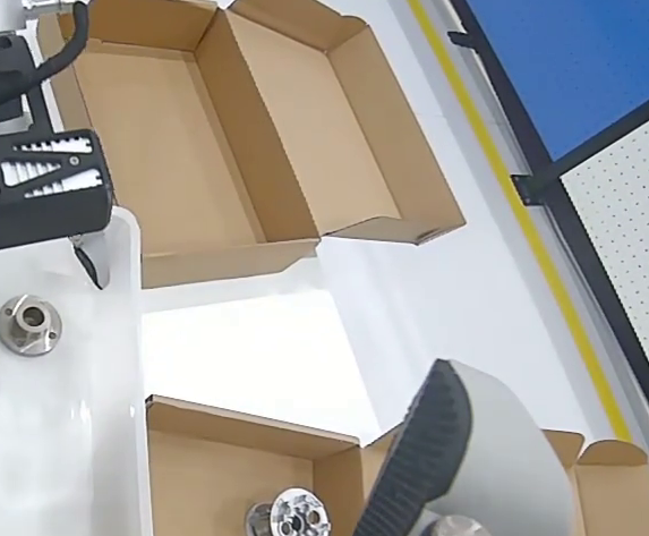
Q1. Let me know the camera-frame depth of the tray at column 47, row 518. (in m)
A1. It's roughly 0.362 m from the lens.

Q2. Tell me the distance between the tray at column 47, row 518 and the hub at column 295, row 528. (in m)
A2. They're about 0.200 m apart.

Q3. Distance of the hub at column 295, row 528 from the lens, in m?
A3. 0.434 m from the camera.

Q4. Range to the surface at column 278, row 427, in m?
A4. The surface at column 278, row 427 sits about 0.459 m away.

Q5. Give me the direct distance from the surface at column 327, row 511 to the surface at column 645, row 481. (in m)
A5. 0.285 m

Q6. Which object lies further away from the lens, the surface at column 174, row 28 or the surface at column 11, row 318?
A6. The farther one is the surface at column 174, row 28.

